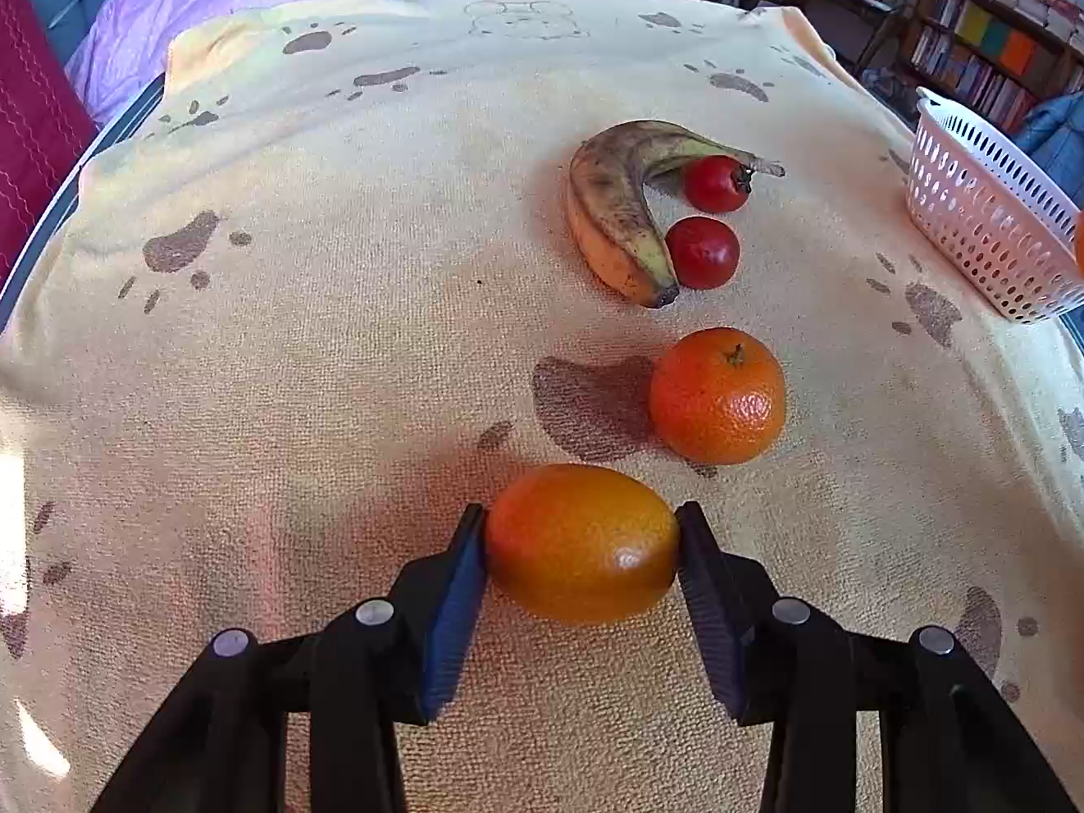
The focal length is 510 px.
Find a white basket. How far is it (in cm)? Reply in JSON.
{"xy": [976, 194], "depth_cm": 19.3}
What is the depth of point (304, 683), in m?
0.063
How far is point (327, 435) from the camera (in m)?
0.136
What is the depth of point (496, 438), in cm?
14.4
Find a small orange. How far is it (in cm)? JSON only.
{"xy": [717, 387], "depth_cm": 12.9}
